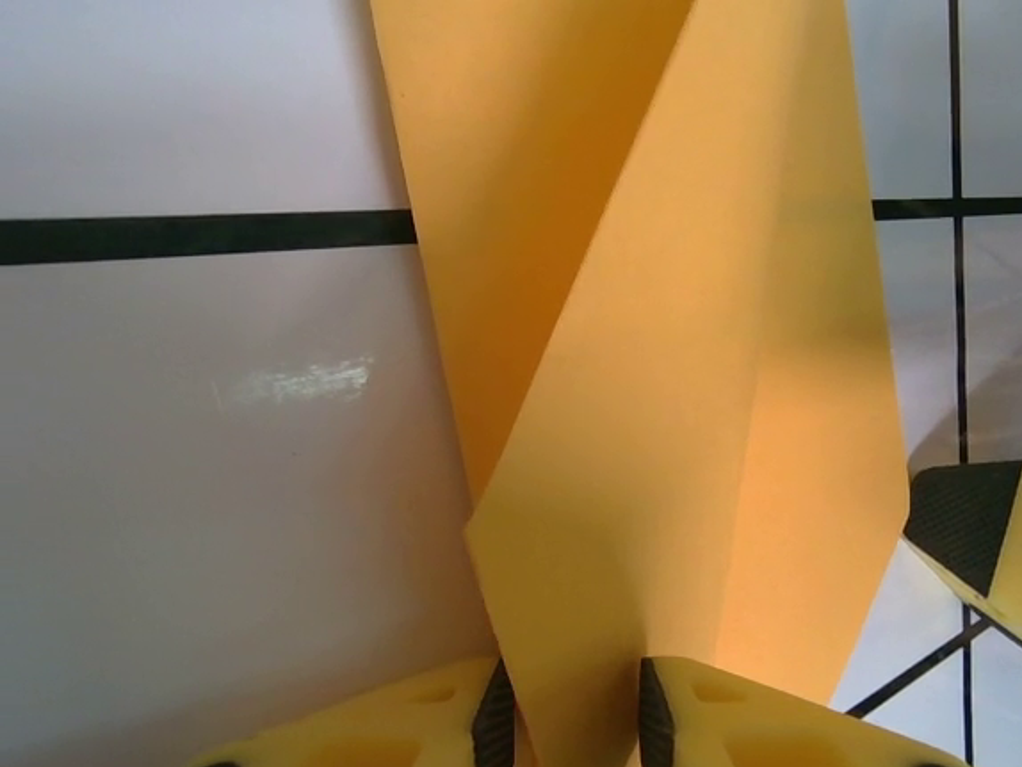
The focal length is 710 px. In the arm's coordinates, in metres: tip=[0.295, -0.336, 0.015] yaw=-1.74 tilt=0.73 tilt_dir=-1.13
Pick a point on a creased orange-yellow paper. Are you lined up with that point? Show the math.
Creased orange-yellow paper: at (634, 173)
Spot straight below the gripper: (577, 687)
Error right in the picture ~ 0.009 m
Error up in the picture ~ 0.068 m
Picture right, in the arm's axes = (cos(yaw), sin(yaw)) = (cos(-1.74), sin(-1.74)) = (-0.168, -0.986)
Picture up, in the arm's axes = (-sin(yaw), cos(yaw)) = (0.986, -0.168)
Move = error right * picture right + error up * picture up = 0.009 * (-0.168, -0.986) + 0.068 * (0.986, -0.168) = (0.066, -0.020) m
New position = tip + move = (0.295, -0.336) + (0.066, -0.020) = (0.361, -0.356) m
Distance to move = sqrt(0.066**2 + (-0.020)**2) = 0.069 m
Lined up (within 0.02 m)? 0.069 >= 0.02, so no
